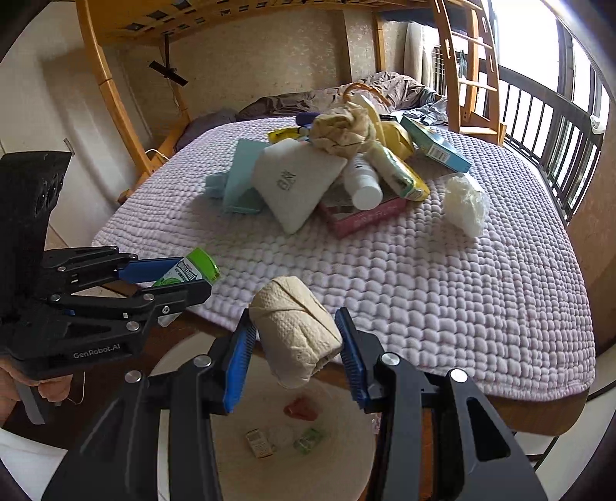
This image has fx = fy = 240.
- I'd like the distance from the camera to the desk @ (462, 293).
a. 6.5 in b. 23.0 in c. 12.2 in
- a. 6.5 in
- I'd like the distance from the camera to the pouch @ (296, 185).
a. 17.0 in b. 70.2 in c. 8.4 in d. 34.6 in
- c. 8.4 in
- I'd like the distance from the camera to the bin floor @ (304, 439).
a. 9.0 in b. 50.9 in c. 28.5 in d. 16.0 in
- d. 16.0 in
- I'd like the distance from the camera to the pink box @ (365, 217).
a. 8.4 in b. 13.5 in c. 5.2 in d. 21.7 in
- a. 8.4 in
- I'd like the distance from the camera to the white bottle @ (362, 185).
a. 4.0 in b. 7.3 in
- b. 7.3 in
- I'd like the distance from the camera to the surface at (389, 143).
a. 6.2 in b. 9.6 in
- b. 9.6 in
